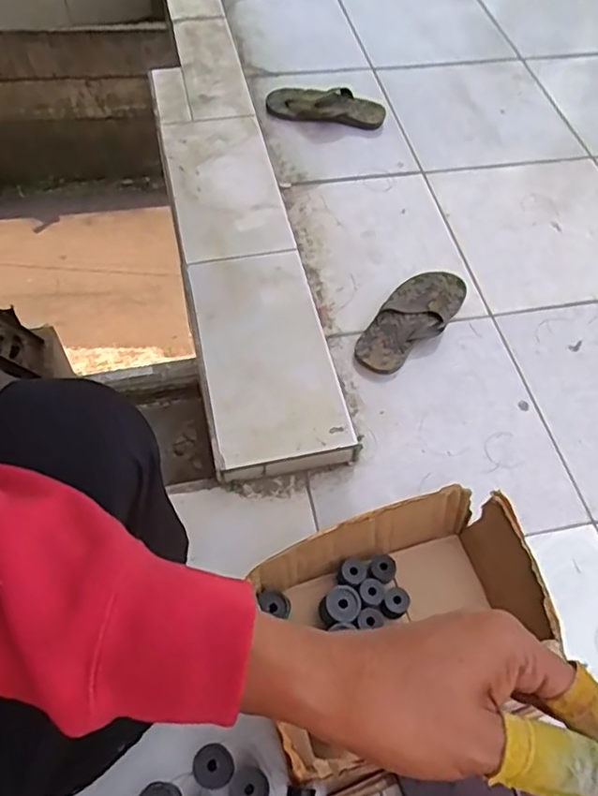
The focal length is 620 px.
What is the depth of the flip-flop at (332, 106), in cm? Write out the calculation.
Endpoints: (266, 98), (386, 112)
Physical span ≈ 27.6 cm
Span in pixels = sqrt((386 - 266)^2 + (112 - 98)^2) = 121 px
Depth = focal length * physical span / span in pixels = 620 * 27.6 / 121 = 141.4 cm
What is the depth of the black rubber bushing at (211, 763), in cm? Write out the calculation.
Endpoints: (213, 743), (213, 790)
Physical span ≈ 5.3 cm
Span in pixels = 790 - 743 = 47 px
Depth = focal length * physical span / span in pixels = 620 * 5.3 / 47 = 69.9 cm
